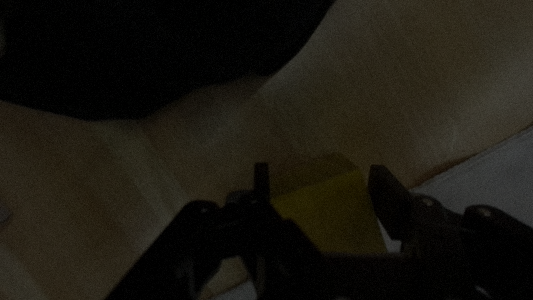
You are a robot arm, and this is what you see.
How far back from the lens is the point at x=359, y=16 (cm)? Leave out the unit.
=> 18.9
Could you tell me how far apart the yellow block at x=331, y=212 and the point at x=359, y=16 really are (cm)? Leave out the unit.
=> 12.2
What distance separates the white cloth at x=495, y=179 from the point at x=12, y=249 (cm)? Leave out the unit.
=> 33.4
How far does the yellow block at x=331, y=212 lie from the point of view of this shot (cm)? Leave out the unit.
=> 15.2
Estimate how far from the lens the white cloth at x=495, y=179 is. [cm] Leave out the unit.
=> 19.5
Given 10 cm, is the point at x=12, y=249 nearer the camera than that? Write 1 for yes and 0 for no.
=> 0
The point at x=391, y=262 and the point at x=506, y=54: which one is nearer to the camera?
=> point at x=391, y=262
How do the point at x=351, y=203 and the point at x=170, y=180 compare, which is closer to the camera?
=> point at x=351, y=203
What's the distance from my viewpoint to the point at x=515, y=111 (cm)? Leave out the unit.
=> 19.2
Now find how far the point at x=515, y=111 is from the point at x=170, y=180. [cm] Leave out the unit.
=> 22.7
